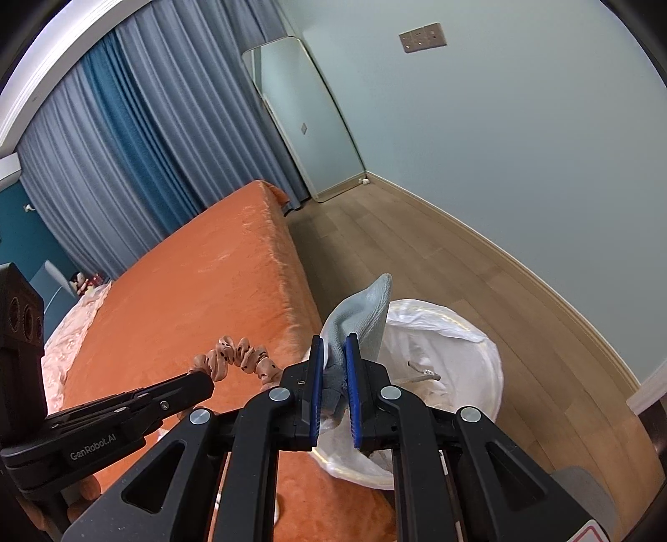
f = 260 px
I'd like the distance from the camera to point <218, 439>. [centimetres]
6.1cm.
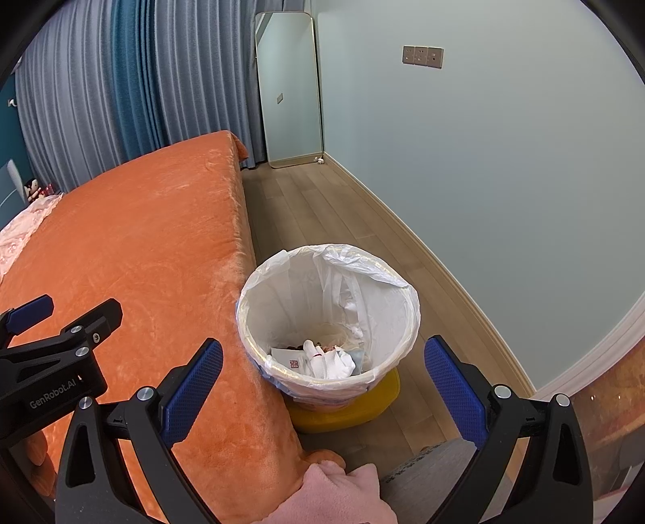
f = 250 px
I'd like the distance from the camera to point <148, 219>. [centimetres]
58.4cm.
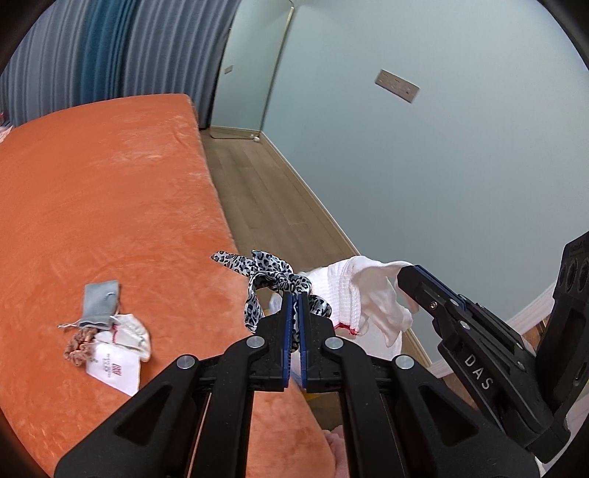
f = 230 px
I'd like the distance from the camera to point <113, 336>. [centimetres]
21.7cm.
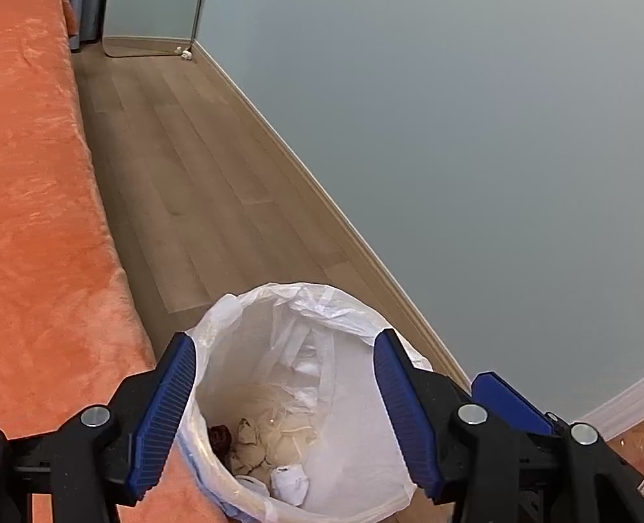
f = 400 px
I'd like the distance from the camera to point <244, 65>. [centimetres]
149.9cm.
